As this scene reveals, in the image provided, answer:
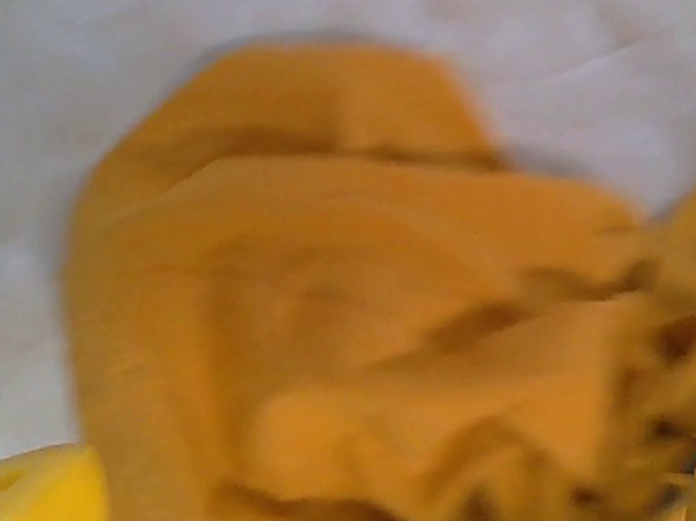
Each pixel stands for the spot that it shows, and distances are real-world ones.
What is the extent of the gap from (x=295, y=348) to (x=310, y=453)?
0.094ft

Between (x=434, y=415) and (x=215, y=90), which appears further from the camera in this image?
(x=215, y=90)

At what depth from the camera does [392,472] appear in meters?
0.20

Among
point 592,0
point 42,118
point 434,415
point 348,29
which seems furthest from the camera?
point 592,0

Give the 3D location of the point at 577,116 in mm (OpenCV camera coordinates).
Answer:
(92, -58, 294)

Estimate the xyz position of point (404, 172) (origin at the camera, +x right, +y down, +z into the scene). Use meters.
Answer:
(0.017, -0.026, 0.220)

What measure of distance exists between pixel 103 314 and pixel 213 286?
2.8 cm

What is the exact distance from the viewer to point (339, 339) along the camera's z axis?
195 mm

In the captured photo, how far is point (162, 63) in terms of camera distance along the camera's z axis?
0.23 meters

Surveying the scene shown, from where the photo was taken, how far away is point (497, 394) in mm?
191

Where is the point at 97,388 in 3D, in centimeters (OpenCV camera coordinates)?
(-6.5, 3.3, 20.1)

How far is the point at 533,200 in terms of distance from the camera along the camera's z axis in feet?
0.76

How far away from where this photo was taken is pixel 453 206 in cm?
22.1

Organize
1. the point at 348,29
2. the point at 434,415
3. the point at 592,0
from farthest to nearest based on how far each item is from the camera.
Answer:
the point at 592,0, the point at 348,29, the point at 434,415

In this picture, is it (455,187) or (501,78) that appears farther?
(501,78)

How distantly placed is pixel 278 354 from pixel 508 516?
7.7 centimetres

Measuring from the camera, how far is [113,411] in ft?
0.65

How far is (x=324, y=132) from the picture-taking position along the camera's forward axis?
23.2cm

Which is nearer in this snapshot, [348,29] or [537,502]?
[537,502]

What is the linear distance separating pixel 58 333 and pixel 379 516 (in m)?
0.10

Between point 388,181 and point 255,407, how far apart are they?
7.3 cm

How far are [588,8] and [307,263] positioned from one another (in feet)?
0.62

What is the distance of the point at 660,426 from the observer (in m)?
0.22
